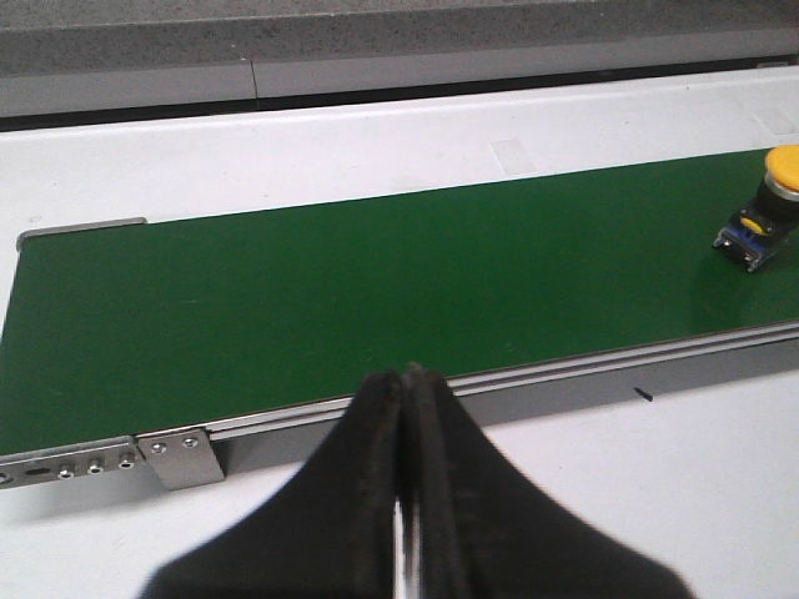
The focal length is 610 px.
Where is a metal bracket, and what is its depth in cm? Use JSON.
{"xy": [182, 454], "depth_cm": 32.9}
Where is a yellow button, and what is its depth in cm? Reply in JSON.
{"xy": [764, 207], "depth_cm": 36.8}
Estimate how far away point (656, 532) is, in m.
0.358
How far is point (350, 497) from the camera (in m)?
0.073
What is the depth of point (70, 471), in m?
0.307
